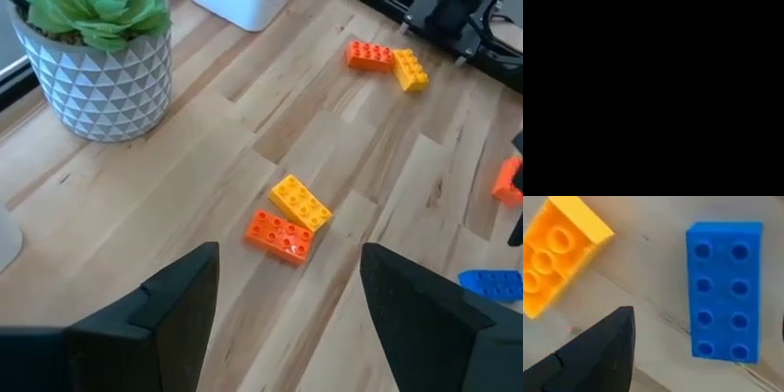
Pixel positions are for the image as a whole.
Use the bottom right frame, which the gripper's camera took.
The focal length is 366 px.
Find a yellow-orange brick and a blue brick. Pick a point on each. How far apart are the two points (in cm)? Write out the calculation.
Yellow-orange brick: at (551, 253), depth ≈ 17.7 cm
Blue brick: at (722, 289), depth ≈ 15.9 cm
Offset in the image plane ≈ 8.2 cm
Depth offset = 17.7 - 15.9 = 1.8 cm
Straight-line distance = √(offset in the image plane² + depth offset²) = √(8.2² + 1.8²) = 8.4 cm
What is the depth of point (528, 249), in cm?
17.9
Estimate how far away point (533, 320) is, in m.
0.225
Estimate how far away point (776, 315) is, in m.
0.179
